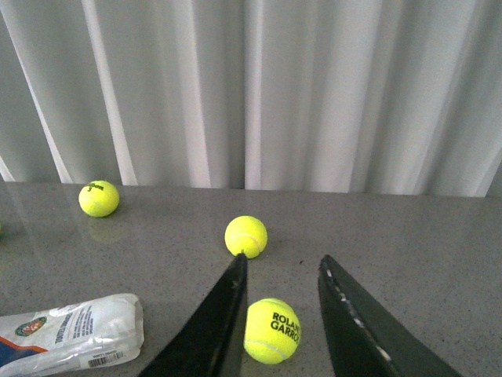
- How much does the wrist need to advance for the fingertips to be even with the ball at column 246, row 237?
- Something like 298 mm.
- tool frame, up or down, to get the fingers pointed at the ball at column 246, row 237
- Go down.
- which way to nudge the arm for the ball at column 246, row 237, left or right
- I'm going with left.
